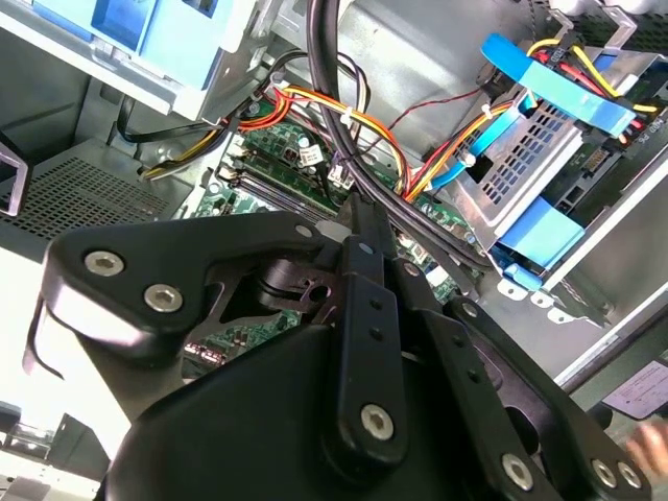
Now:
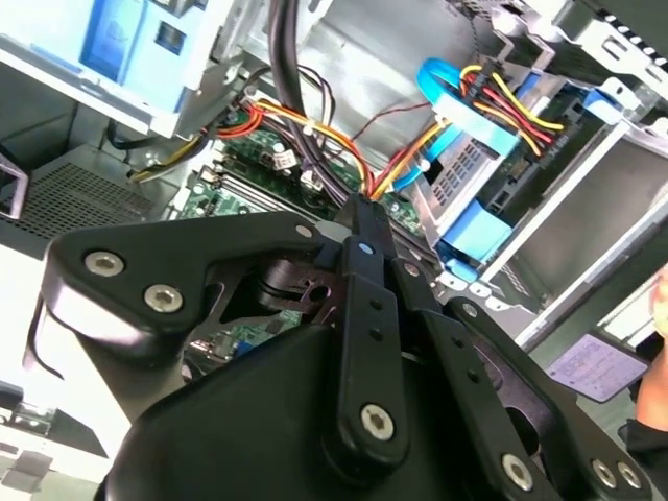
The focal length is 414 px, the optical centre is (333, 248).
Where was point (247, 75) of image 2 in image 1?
[272, 62]
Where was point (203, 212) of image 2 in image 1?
[218, 213]
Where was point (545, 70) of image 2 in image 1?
[624, 48]
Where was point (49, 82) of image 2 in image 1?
[54, 52]
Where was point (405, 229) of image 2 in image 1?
[445, 231]
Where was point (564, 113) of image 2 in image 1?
[655, 94]
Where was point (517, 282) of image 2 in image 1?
[572, 290]
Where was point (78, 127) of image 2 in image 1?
[86, 120]
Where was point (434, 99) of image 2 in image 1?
[518, 71]
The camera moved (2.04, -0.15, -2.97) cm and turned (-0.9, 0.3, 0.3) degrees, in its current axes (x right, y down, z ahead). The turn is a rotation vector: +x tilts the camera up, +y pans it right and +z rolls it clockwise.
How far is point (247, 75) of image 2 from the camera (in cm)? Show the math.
Match in image 1: (272, 62)
Lens distortion: small
Corrected for the turn = (272, 62) rotated by (0.9, -0.3, -0.3) degrees = (268, 54)
Shift in x = 268 - 247 = 21 px
Pixels from centre = 268 - 333 = -65 px
Depth = (focal length × move right - pixels from centre × move ahead) / shift = (414 × 2.04 - (-65) × (-2.97)) / 21 = (844.56 - 193.05) / 21 = 651.51 / 21 = 31.0 cm
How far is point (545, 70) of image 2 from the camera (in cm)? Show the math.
Match in image 1: (624, 48)
Lens distortion: small
Corrected for the turn = (624, 48) rotated by (0.9, -0.3, -0.3) degrees = (622, 39)
Shift in x = 622 - 545 = 77 px
Pixels from centre = 622 - 333 = 289 px
Depth = (focal length × move right - pixels from centre × move ahead) / shift = (414 × 2.04 - 289 × (-2.97)) / 77 = (844.56 - (-858.33)) / 77 = 1702.89 / 77 = 22.1 cm
